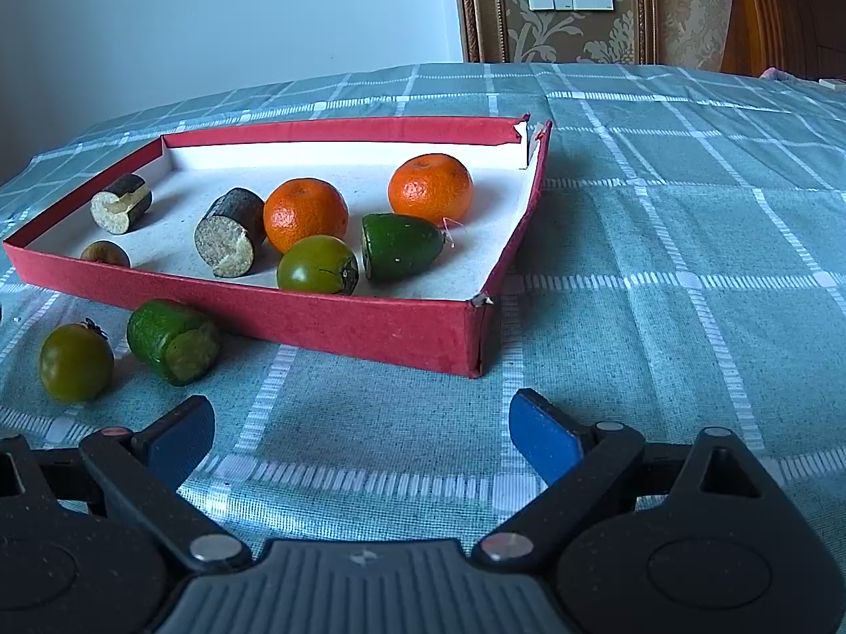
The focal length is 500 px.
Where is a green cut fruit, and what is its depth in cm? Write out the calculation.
Position in the image: (402, 246)
Edge pixels: (363, 248), (442, 248)
Apparent size = 442 − 363 = 79 px
Actual size ≈ 3.7 cm
Distance from the camera = focal length × actual size ÷ apparent size = 500 × 3.7 ÷ 79 = 23.4 cm
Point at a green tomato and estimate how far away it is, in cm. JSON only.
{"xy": [74, 357], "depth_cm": 18.3}
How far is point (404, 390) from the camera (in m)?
0.181
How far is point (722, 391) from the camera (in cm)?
14.6
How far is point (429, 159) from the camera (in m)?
0.257
